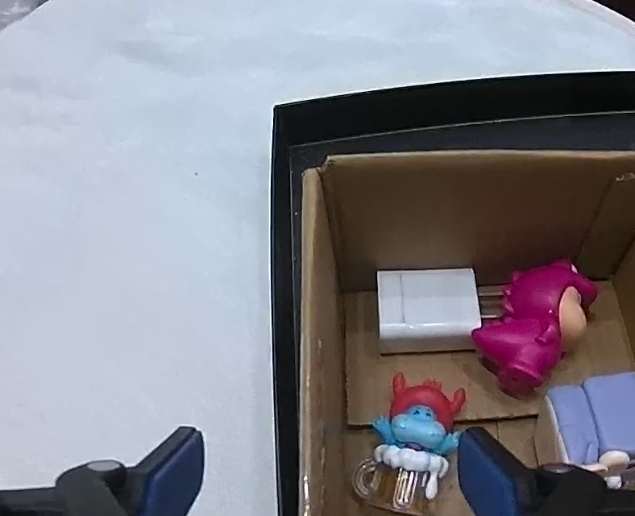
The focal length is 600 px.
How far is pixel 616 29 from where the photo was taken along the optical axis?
39.6cm

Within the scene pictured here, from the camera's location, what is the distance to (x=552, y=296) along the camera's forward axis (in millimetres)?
248

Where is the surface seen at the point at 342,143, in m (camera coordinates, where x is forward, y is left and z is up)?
(0.365, -0.015, 0.071)

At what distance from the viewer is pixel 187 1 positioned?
496 millimetres

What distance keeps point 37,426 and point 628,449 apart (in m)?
0.29

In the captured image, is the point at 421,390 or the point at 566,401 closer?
the point at 566,401

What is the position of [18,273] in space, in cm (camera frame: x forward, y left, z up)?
(35.8, 19.6, -0.8)

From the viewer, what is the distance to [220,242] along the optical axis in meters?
0.35

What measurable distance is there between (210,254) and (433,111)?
15.7 centimetres

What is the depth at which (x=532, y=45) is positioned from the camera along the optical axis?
15.77 inches

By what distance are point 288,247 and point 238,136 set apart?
0.356 feet

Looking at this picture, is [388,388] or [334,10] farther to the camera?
[334,10]

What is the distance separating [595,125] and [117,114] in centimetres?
33.5

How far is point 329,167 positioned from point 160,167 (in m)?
0.20

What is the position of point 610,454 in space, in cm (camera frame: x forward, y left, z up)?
(19.8, -11.0, -7.3)

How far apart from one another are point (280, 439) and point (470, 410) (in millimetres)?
86

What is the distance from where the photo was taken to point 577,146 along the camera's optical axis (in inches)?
13.36

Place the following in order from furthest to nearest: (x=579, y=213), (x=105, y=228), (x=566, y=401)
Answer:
1. (x=105, y=228)
2. (x=579, y=213)
3. (x=566, y=401)

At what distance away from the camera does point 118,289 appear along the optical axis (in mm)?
339

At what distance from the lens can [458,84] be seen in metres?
0.34

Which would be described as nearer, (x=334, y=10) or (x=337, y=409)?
(x=337, y=409)

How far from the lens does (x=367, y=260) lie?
0.27m

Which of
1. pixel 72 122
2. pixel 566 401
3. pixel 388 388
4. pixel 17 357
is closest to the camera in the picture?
pixel 566 401
